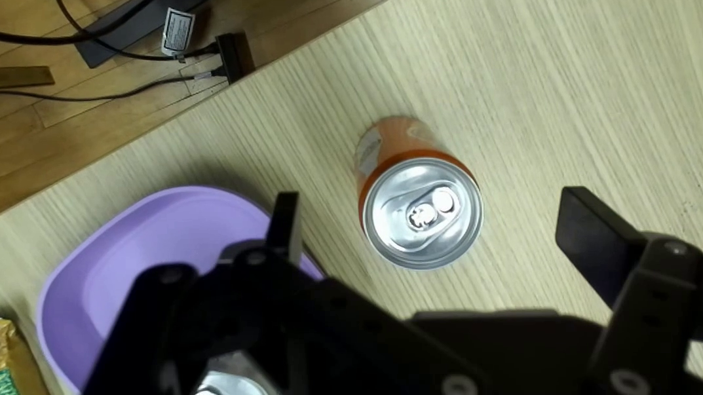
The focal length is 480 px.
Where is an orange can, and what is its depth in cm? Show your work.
Pixel: (421, 206)
Edge pixels: (367, 237), (453, 156)
Size in pixels = sqrt((453 - 367)**2 + (237 - 156)**2) = 118 px
True size ~ 5.3 cm
Depth = focal length * true size / size in pixels = 480 * 5.3 / 118 = 21.6 cm
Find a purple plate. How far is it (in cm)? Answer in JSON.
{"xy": [185, 222], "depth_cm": 32.3}
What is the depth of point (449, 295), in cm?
33.7
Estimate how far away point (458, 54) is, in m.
0.299
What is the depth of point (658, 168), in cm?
31.4
